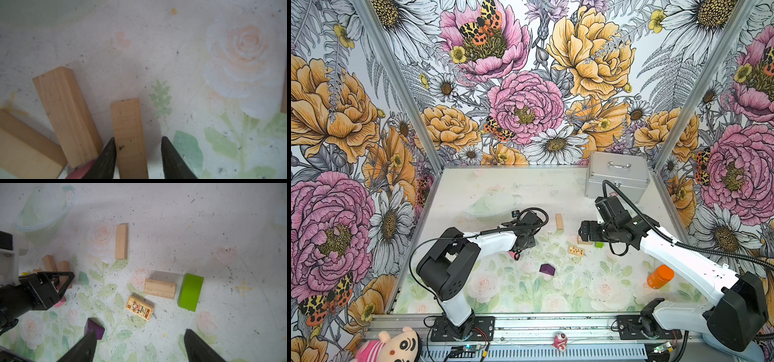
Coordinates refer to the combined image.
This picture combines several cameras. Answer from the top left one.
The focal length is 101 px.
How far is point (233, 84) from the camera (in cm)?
10.7
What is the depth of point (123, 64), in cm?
9.9
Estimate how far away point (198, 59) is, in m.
0.104
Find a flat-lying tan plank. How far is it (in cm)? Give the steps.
Position in the image: (127, 121)
Endpoints: (115, 141), (143, 138)
Span in the image = √((143 − 115)² + (141 − 138)²) = 28 px
Physical span ≈ 2.3 cm
Depth = focal length × physical span / span in the image = 101 × 2.3 / 28 = 8.3 cm
